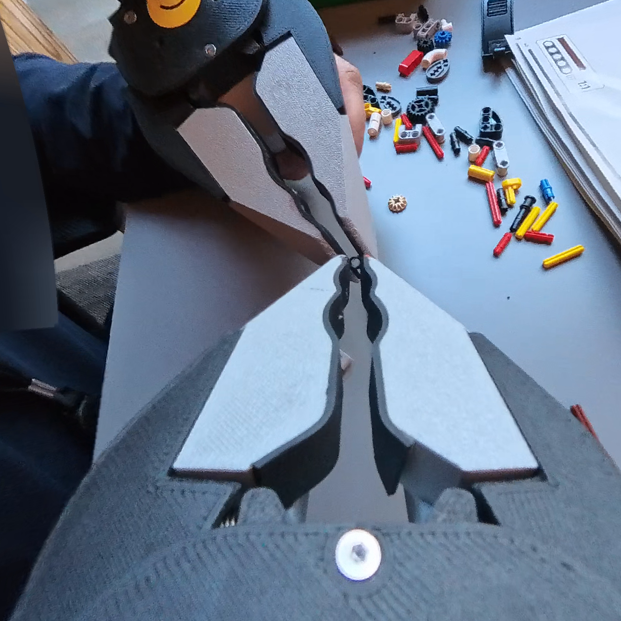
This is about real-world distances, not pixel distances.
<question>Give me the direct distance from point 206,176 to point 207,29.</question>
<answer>Approx. 2.4 inches</answer>
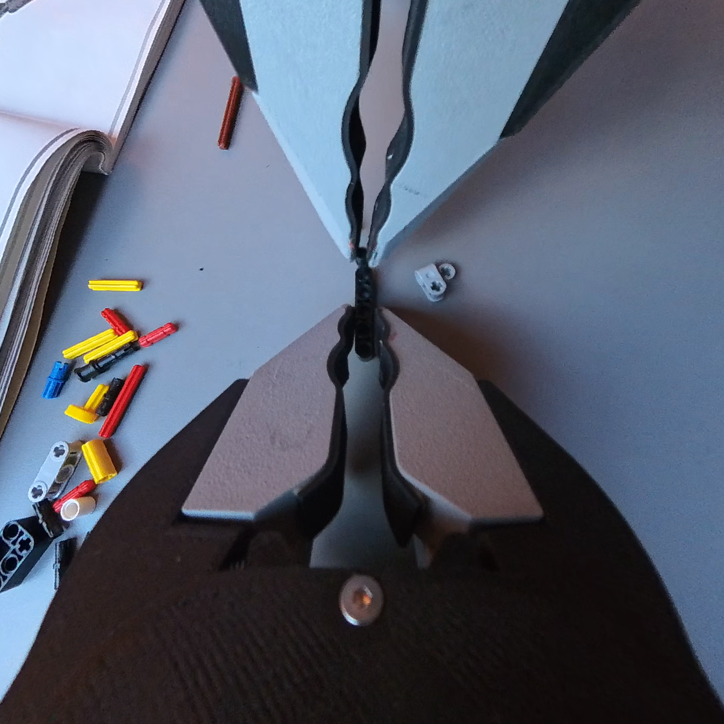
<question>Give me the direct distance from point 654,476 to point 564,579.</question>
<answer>Approx. 4.2 inches</answer>
